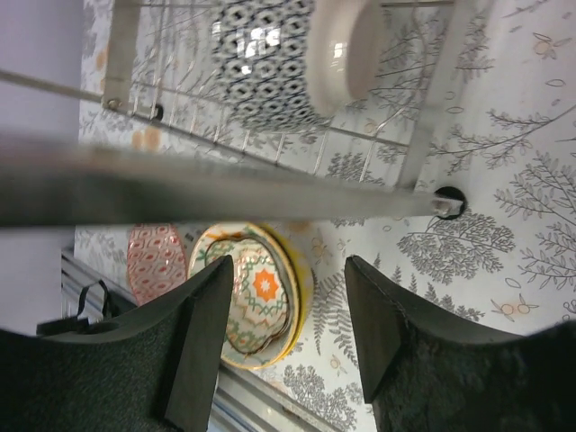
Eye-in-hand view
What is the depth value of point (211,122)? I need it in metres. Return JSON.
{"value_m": 0.398}
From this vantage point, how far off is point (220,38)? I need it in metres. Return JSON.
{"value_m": 0.175}
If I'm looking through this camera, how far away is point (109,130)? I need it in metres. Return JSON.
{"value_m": 0.551}
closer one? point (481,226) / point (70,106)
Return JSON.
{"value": "point (481,226)"}
